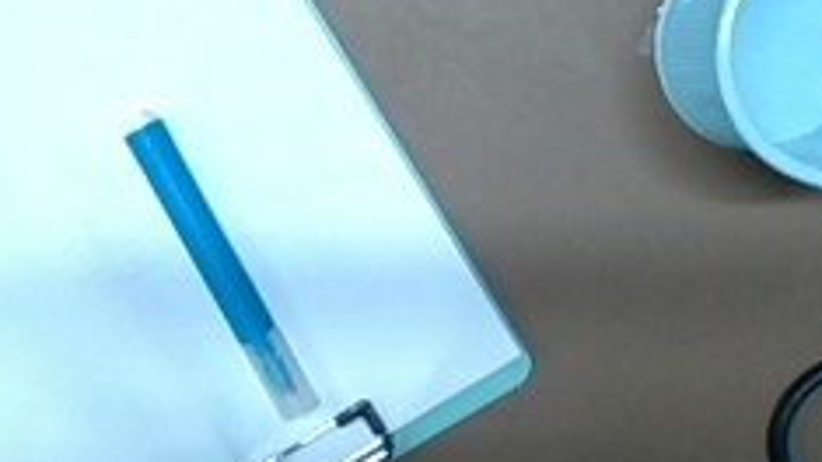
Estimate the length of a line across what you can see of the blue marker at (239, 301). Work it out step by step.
Real span ≈ 12.9 cm
Opposite edges: (142, 128), (303, 414)
Span in pixels = √((303 − 142)² + (414 − 128)²) = 328 px
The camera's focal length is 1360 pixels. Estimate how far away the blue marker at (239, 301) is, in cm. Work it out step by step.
Distance from the camera = focal length × real span / span in pixels = 1360 × 12.9 / 328 = 53.5 cm
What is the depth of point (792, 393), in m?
0.536
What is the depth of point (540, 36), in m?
0.517
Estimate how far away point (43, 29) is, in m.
0.520
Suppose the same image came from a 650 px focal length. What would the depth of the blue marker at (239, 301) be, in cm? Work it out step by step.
Distance from the camera = focal length × real span / span in pixels = 650 × 12.9 / 328 = 25.6 cm
